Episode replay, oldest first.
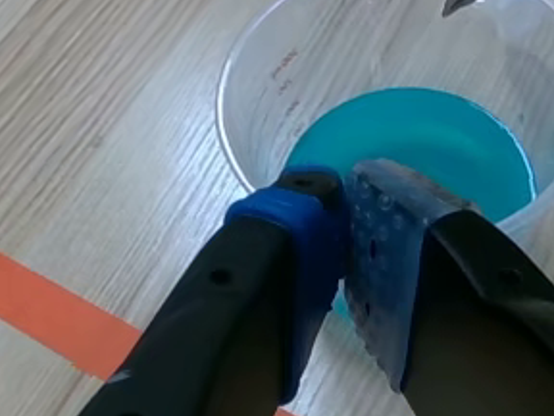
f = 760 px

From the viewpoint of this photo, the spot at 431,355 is 101 mm away.
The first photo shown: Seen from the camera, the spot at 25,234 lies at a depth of 292 mm.
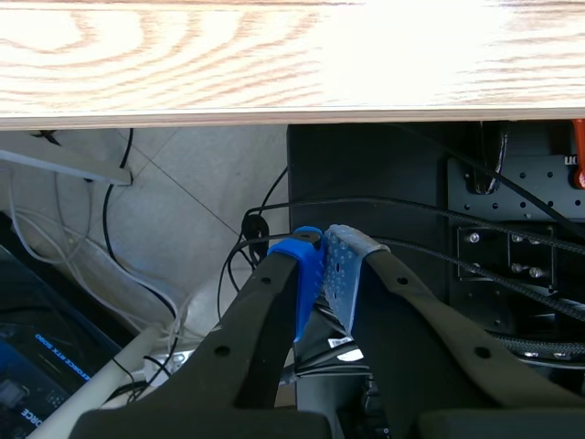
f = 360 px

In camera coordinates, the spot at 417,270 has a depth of 375 mm.
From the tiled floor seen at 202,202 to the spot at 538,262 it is 683 mm.
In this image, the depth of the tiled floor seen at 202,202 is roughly 845 mm.
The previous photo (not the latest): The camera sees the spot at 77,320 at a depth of 271 mm.
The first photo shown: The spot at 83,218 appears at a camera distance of 292 mm.
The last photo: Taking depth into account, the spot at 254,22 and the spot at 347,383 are 350 mm apart.
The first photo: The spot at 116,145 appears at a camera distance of 306 mm.
